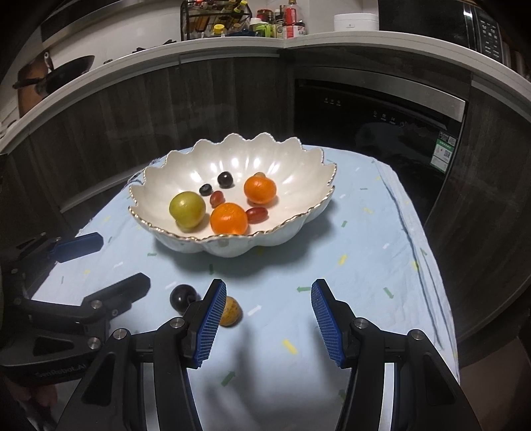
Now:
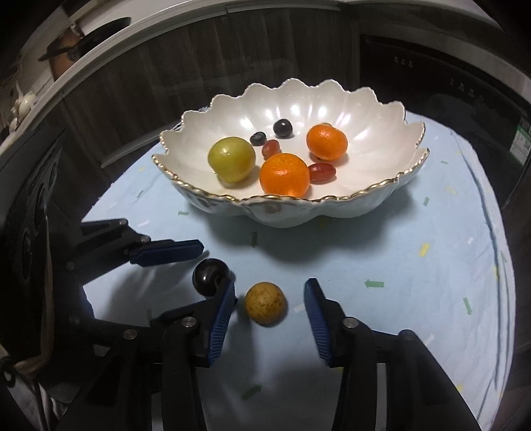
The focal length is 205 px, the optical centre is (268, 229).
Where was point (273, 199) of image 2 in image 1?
[223, 237]
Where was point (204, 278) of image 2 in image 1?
[179, 299]
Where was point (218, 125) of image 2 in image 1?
[173, 179]
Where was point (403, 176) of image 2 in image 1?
[313, 210]
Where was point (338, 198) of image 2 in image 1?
[264, 232]
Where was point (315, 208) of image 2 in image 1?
[250, 240]
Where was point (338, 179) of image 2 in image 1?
[270, 217]
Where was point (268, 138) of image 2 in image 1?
[214, 189]
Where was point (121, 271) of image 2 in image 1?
hidden
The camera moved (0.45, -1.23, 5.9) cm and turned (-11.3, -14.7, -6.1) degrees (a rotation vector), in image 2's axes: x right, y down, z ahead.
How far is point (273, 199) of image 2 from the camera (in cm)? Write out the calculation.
Match in image 1: (223, 237)
Lens distortion: small
Corrected for the turn = (223, 237) rotated by (11.3, 14.7, 6.1) degrees = (278, 194)
Disparity in x = 278 − 273 = 5 px, too small to triangulate
Depth by eye ≈ 9.8 cm
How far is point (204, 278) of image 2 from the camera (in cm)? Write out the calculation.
Match in image 1: (179, 299)
Lens distortion: too large to triangulate
Depth by eye ≈ 13.1 cm
